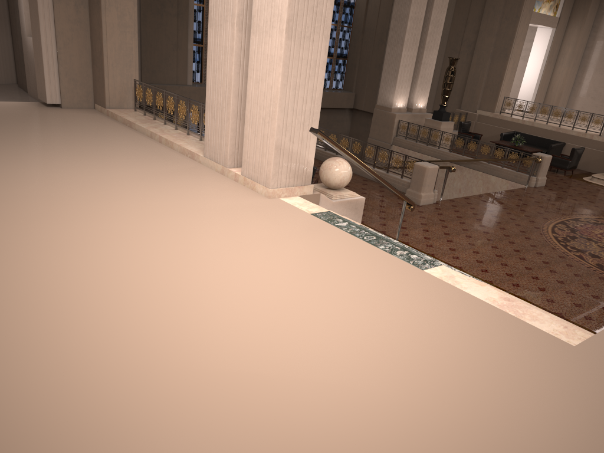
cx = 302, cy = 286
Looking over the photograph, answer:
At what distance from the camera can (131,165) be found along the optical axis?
24.5 ft

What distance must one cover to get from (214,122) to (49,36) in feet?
16.8

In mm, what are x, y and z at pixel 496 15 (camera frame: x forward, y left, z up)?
(18324, -6874, 9560)

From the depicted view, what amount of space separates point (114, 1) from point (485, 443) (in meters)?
10.4

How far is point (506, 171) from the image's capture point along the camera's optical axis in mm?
14200

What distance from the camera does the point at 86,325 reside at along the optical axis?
11.9 ft

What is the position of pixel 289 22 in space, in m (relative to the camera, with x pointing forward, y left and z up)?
(5.94, 0.14, 3.01)

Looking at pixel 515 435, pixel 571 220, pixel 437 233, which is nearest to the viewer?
pixel 515 435

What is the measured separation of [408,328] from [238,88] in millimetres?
4520

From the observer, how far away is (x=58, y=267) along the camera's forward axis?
4.36 meters

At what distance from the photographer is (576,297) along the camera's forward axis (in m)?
7.52

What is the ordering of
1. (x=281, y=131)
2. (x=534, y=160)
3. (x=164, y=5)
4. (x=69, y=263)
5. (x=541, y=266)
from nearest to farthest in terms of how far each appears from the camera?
(x=69, y=263)
(x=281, y=131)
(x=541, y=266)
(x=534, y=160)
(x=164, y=5)

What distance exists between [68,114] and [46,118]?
72 cm

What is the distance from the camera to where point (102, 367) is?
3.23 meters

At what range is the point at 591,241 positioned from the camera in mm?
10076

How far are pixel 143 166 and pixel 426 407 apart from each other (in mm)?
5776

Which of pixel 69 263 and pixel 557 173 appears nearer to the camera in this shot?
pixel 69 263

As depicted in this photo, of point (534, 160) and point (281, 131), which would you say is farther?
point (534, 160)

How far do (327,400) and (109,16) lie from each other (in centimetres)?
971

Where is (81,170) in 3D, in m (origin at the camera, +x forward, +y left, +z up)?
(6.96, 2.95, 1.55)

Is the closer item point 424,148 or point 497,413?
point 497,413

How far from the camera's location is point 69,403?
2.90m

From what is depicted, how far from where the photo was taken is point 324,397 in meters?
3.22
